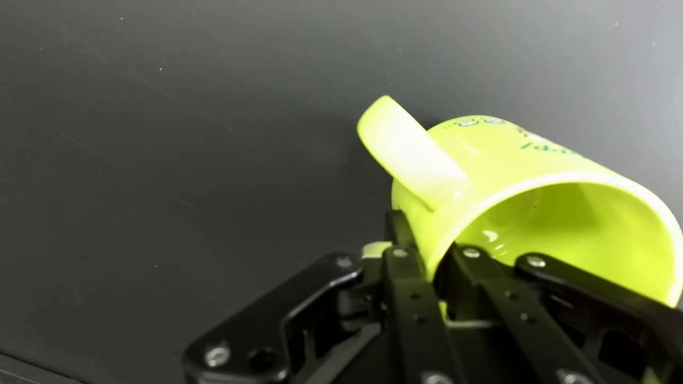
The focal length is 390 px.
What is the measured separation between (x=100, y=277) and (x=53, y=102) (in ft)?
0.396

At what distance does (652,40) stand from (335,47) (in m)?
0.177

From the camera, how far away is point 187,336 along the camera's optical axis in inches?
11.41

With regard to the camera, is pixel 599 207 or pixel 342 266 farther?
pixel 599 207

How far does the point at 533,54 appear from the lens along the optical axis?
0.731 ft

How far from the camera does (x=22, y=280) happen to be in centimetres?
27.9

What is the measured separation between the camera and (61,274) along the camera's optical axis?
0.909 ft

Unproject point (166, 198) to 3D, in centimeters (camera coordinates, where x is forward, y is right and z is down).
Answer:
(25.6, -11.6, 0.3)

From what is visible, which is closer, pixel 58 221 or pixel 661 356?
pixel 661 356

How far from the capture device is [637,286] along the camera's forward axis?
14.3cm

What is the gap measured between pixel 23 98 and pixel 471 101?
27.2 centimetres

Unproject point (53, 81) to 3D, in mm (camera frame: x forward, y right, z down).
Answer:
(236, -175, -68)

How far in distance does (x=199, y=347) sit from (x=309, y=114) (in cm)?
17.2

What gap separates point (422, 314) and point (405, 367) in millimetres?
20

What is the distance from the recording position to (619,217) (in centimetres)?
14.9

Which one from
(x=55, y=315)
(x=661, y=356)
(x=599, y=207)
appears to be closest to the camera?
(x=661, y=356)

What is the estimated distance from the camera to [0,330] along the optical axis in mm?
294

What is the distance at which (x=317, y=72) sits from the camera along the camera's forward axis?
230 mm

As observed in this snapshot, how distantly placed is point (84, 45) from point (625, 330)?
0.285 metres

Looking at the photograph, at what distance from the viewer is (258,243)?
0.264 m

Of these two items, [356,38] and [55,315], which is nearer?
[356,38]

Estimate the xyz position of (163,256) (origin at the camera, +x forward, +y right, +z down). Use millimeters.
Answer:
(270, -124, 43)

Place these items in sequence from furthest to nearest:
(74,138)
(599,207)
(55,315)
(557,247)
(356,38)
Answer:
(55,315) → (74,138) → (356,38) → (557,247) → (599,207)
